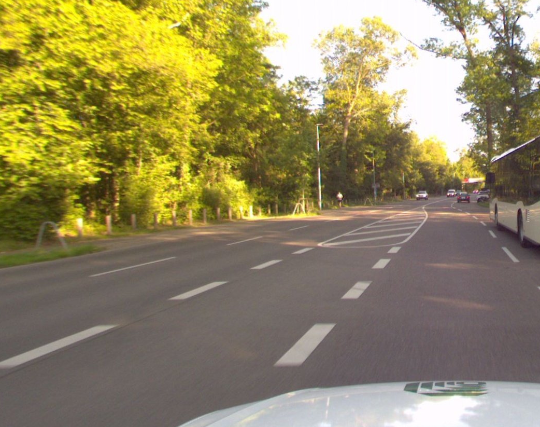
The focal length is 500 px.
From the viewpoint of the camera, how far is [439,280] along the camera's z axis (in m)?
8.63

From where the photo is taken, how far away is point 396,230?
21.5 m

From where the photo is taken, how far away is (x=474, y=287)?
7769mm

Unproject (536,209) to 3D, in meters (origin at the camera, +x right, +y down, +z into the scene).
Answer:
(6.03, -0.05, 10.46)

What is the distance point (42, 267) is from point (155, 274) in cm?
399

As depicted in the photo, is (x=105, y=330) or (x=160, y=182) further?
(x=160, y=182)

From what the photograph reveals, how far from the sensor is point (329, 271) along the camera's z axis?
10.6 metres

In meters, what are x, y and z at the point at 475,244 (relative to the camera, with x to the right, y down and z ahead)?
(6.12, 0.99, 14.30)

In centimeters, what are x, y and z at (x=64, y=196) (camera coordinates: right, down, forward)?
(-675, -64, 2118)

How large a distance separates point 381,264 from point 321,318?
4.81 metres

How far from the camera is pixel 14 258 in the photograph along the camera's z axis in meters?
16.8

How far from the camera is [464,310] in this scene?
21.0 ft

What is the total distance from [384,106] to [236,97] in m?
49.4

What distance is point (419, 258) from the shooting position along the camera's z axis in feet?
39.1

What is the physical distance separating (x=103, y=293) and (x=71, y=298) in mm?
427

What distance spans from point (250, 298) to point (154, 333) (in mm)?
1955

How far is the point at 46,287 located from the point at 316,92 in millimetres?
62622

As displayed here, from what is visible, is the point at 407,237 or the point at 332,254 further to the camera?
the point at 407,237

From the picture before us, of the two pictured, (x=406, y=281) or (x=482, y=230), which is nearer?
(x=406, y=281)

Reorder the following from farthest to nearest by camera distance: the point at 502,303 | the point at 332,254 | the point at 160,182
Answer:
the point at 160,182 > the point at 332,254 > the point at 502,303

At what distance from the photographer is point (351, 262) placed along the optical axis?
12.0 metres

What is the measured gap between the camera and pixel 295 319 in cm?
662

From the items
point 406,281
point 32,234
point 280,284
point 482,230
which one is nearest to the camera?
point 406,281
